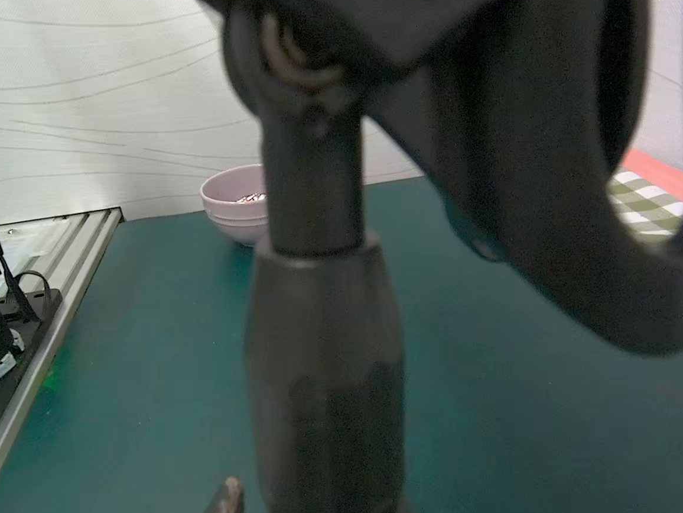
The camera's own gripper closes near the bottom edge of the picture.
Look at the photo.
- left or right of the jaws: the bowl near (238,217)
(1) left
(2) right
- 1
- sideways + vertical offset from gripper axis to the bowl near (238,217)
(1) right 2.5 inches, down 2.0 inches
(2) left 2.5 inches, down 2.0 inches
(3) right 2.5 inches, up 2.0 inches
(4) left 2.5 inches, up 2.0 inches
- 2
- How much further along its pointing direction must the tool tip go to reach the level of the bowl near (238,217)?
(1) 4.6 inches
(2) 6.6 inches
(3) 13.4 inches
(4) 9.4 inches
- 3
